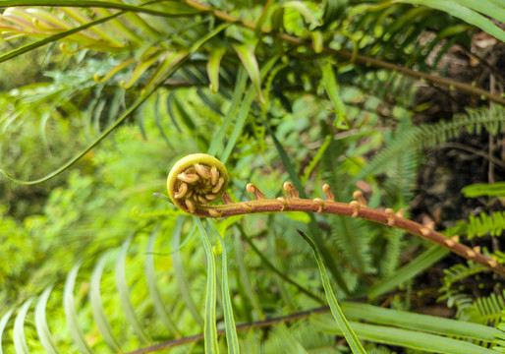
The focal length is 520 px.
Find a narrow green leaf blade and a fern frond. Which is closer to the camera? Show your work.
Narrow green leaf blade: at (419, 322), depth ≈ 30.7 cm
Fern frond: at (460, 273), depth ≈ 36.0 cm
Depths: 30.7 < 36.0
Closer to the camera: narrow green leaf blade
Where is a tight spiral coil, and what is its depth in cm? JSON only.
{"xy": [196, 182], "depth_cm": 23.4}
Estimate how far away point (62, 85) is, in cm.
41.4
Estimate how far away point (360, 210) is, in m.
0.27
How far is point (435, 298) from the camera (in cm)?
44.0
